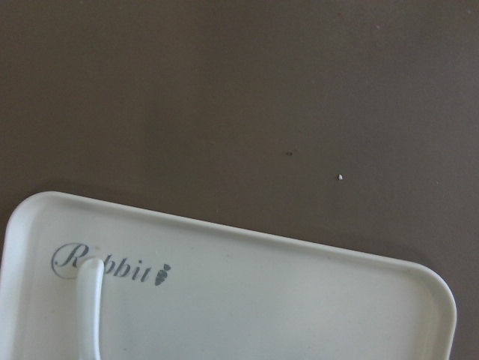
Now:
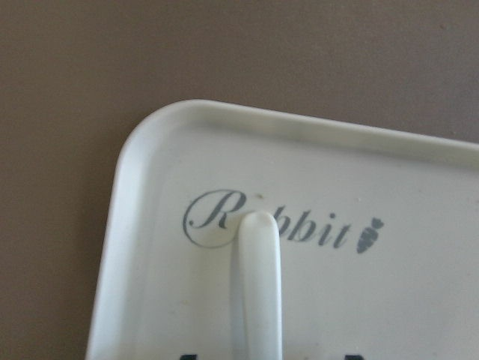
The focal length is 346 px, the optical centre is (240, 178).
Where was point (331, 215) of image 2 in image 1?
[139, 261]
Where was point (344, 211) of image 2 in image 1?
[147, 259]
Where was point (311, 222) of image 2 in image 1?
[127, 265]
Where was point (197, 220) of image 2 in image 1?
[59, 261]
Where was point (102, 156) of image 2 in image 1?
[5, 219]
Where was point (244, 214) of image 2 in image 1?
[86, 259]
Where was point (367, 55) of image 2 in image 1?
[164, 161]
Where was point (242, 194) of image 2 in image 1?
[86, 246]
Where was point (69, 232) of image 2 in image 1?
out of view
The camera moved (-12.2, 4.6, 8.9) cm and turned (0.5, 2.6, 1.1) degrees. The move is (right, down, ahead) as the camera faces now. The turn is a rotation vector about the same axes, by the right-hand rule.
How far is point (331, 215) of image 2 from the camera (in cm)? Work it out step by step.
In image 1: (139, 261)
Lens distortion: small
Corrected for the turn = (139, 261) rotated by (-0.5, -2.6, -1.1) degrees = (123, 268)
Shift in x = 123 - 331 = -208 px
Pixels from centre = 123 - 240 = -117 px
Depth = (focal length × move right - pixels from centre × move ahead) / shift = (346 × (-12.2) - (-117) × 8.9) / (-208) = (-4221.2 - (-1041.3)) / (-208) = -3179.9 / (-208) = 15.3 cm
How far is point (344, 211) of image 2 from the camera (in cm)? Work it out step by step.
In image 1: (147, 259)
Lens distortion: small
Corrected for the turn = (147, 259) rotated by (-0.5, -2.6, -1.1) degrees = (131, 265)
Shift in x = 131 - 344 = -213 px
Pixels from centre = 131 - 240 = -109 px
Depth = (focal length × move right - pixels from centre × move ahead) / shift = (346 × (-12.2) - (-109) × 8.9) / (-213) = (-4221.2 - (-970.1)) / (-213) = -3251.1 / (-213) = 15.3 cm
